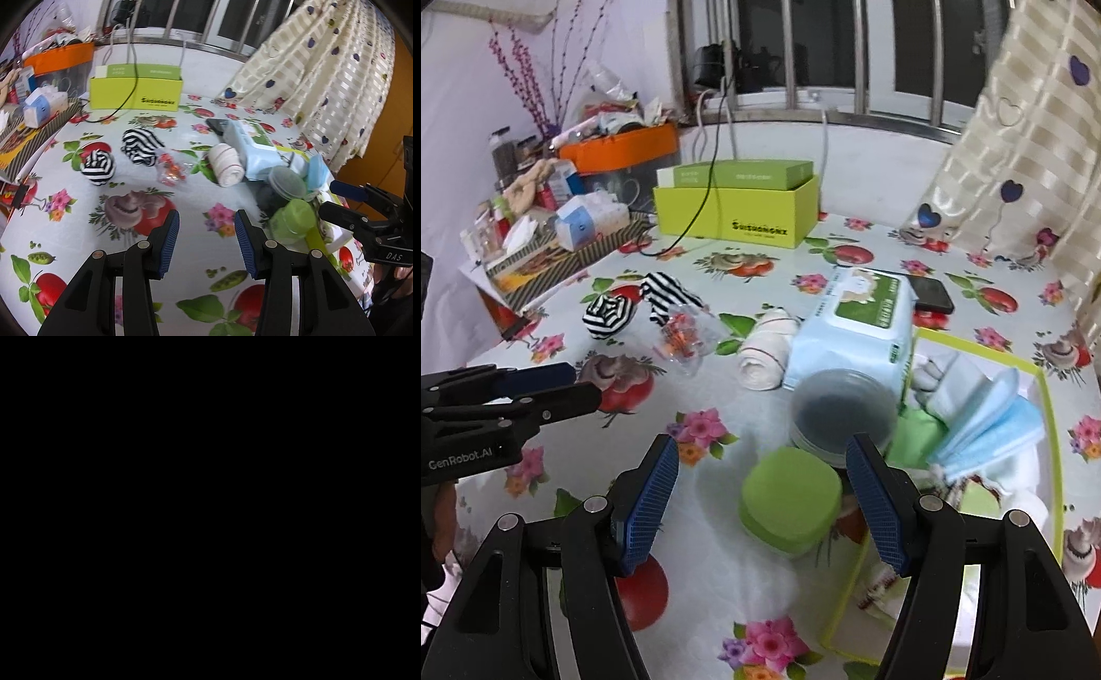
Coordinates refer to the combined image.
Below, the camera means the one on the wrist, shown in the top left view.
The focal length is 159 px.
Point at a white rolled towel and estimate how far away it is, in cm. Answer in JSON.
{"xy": [227, 165], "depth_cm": 23.9}
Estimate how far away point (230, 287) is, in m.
0.148
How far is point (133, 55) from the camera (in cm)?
41.8
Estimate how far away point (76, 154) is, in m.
0.221
